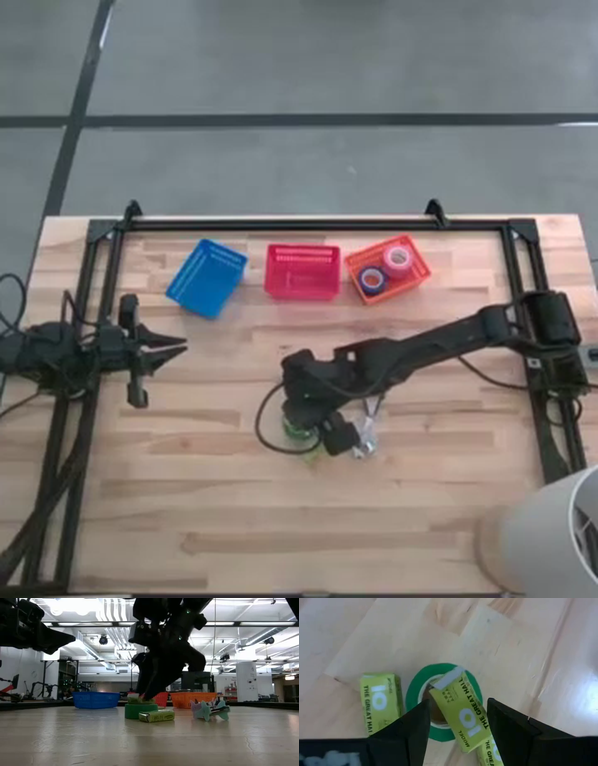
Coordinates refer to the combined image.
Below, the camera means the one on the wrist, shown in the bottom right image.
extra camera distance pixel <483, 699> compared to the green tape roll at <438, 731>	1.6 inches
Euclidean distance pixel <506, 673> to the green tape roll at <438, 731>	3.9 inches
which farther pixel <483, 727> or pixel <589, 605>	pixel <589, 605>
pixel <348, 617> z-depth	5.7 inches
